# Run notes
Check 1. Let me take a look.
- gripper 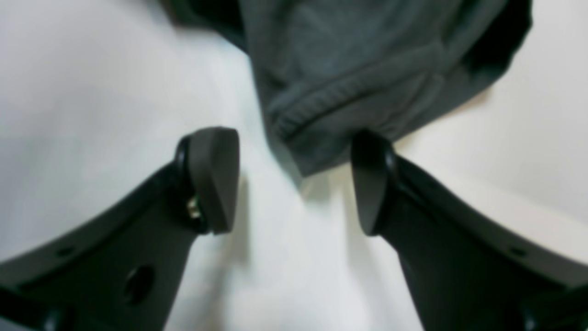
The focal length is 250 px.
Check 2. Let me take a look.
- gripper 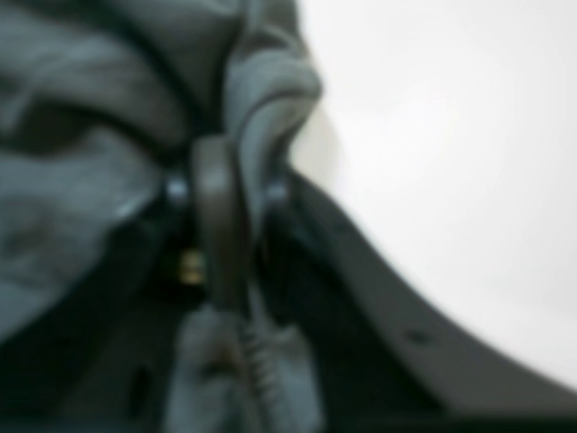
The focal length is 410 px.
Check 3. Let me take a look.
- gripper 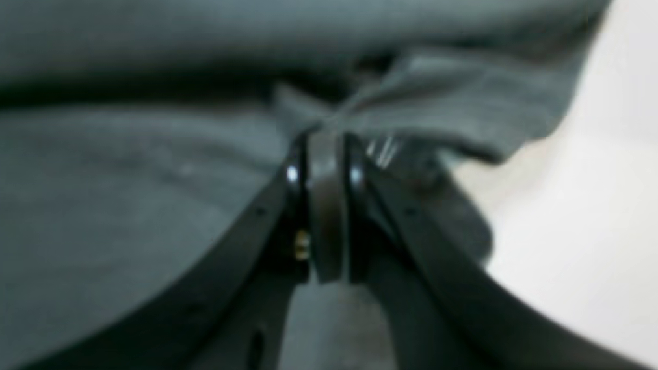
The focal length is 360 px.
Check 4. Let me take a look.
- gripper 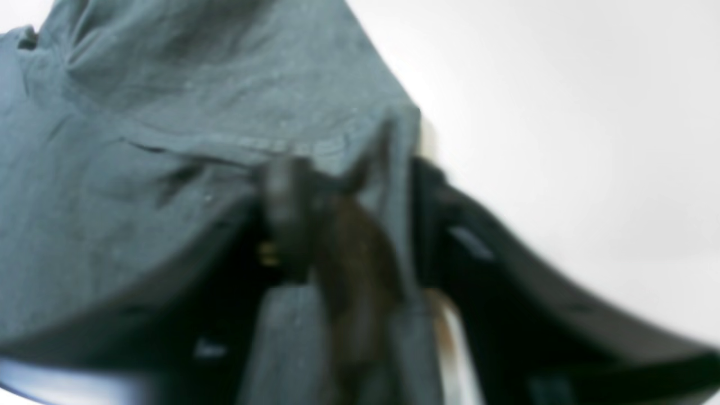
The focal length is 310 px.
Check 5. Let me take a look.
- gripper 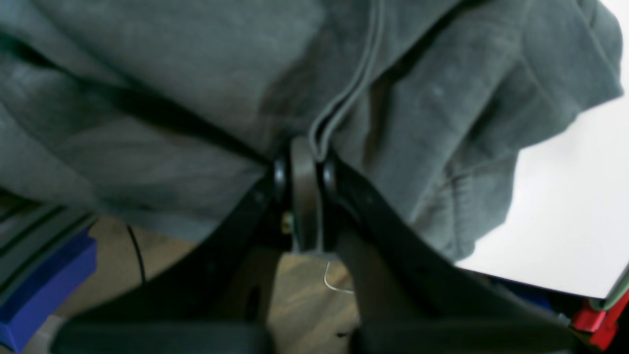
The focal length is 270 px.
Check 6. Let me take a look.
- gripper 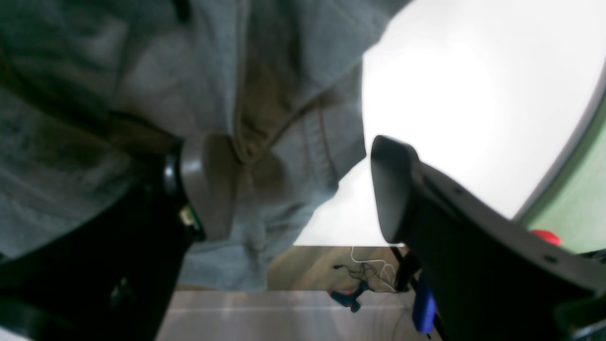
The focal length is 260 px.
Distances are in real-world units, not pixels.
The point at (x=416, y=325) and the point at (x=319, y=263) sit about 931 mm from each other.
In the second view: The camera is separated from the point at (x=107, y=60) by 115 mm.
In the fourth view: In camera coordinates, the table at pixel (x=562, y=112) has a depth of 109 mm.
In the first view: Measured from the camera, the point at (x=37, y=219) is 137 mm away.
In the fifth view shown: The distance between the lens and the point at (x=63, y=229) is 257 mm.
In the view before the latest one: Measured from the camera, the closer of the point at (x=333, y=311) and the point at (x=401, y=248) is the point at (x=401, y=248).
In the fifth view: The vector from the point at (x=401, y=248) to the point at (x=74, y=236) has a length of 341 mm.
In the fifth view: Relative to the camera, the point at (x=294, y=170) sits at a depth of 92 mm.
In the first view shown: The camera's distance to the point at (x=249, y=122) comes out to 144 mm.
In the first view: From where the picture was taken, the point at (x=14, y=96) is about 128 mm away.
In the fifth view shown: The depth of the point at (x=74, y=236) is 272 mm.
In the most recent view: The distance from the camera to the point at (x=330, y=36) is 85 mm.
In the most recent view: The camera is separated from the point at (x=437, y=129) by 125 mm.
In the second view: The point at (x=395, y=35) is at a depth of 128 mm.
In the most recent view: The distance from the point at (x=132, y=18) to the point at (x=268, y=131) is 55 mm.
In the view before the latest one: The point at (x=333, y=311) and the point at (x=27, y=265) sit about 1035 mm from each other.
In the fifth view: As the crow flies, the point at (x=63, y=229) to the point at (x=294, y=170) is 294 mm.
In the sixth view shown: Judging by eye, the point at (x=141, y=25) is 81 mm from the camera.
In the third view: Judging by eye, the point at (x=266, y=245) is 73 mm from the camera.
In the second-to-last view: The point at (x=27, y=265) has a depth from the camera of 225 mm.
